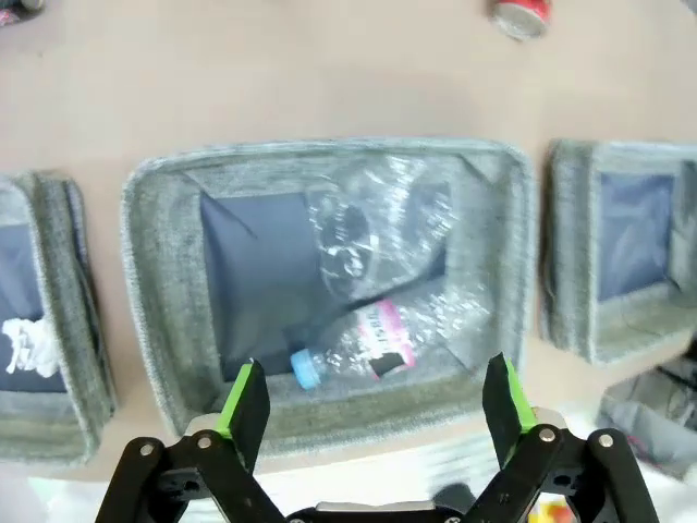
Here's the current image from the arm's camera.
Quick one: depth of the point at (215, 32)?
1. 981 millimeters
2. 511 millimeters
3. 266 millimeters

3

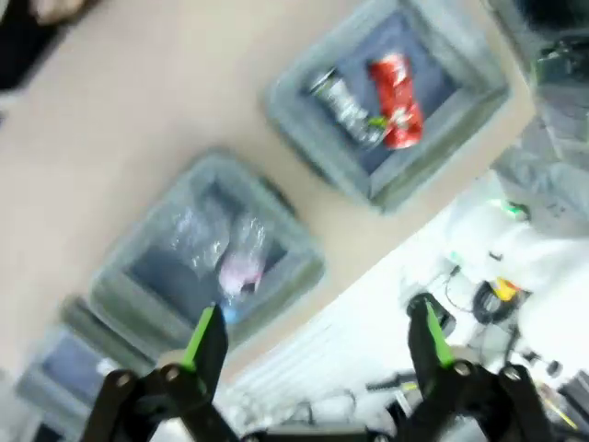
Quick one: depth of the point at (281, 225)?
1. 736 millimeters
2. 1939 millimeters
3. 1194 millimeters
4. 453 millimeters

4

